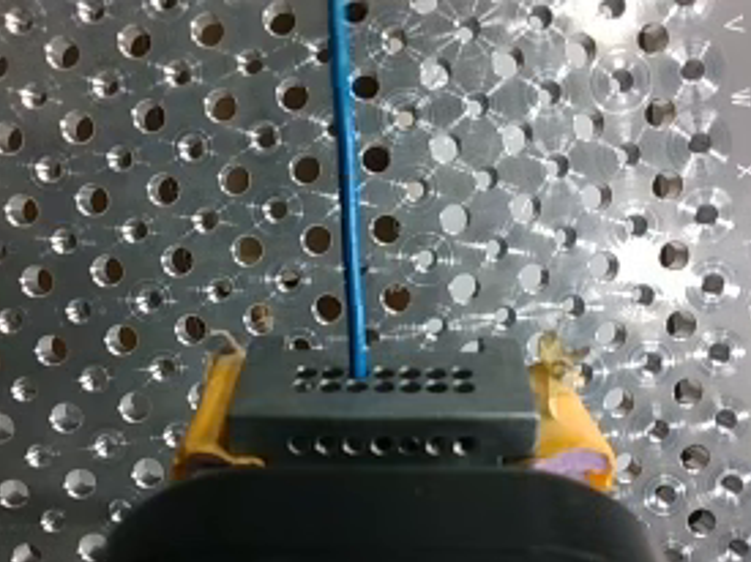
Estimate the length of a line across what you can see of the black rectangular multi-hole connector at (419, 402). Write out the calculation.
Real span ≈ 4.0 cm
Opposite edges: (233, 402), (533, 402)
Span in the image = 533 - 233 = 300 px
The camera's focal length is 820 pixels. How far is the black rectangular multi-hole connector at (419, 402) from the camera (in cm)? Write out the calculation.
Distance = focal length * real span / span in the image = 820 * 4.0 / 300 = 10.9 cm
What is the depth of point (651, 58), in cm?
22.5
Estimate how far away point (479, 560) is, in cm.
7.4
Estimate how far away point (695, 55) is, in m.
0.226
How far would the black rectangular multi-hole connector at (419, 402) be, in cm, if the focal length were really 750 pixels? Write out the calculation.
Distance = focal length * real span / span in the image = 750 * 4.0 / 300 = 10.0 cm
